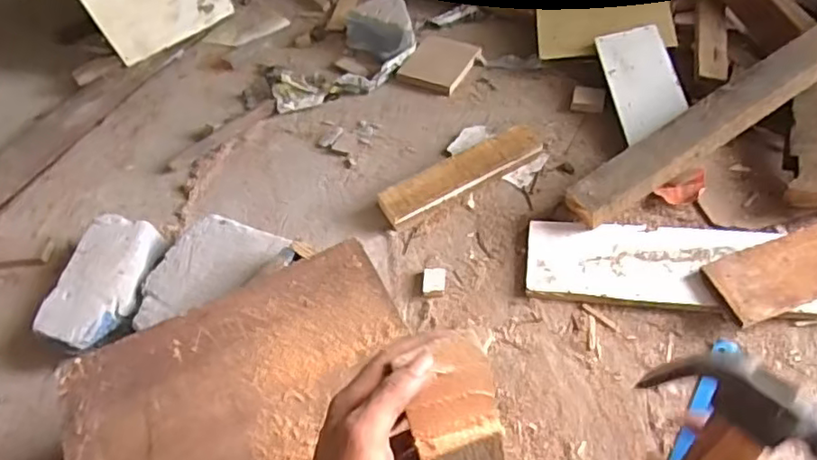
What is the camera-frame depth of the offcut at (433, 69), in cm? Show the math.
Opposite edges: (396, 76), (481, 49)
Actual span parallel to the image plane ≈ 16.6 cm
Span in the image = √((481 − 396)² + (76 − 49)²) = 89 px
Focal length ≈ 610 px
Distance from the camera = focal length × actual span / span in the image = 610 × 16.6 / 89 = 113.8 cm
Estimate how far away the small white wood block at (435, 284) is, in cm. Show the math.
Opposite edges: (433, 268), (433, 296)
Actual span parallel to the image plane ≈ 3.9 cm
Span in the image = 296 − 268 = 28 px
Distance from the camera = focal length × actual span / span in the image = 610 × 3.9 / 28 = 85.0 cm
